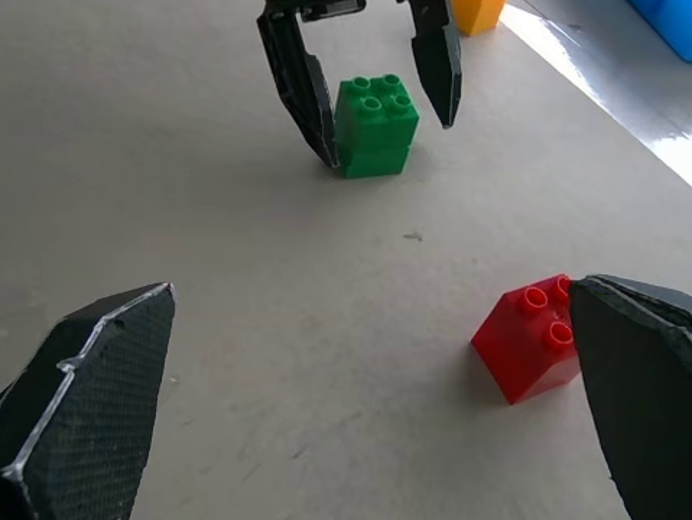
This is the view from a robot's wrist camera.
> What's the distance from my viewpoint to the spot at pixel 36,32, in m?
0.306m
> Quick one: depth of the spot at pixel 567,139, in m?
0.316m
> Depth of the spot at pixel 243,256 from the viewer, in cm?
23.9cm
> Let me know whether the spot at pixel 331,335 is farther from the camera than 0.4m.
no
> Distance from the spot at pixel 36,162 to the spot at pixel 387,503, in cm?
21.1cm
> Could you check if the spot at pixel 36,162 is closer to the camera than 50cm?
yes
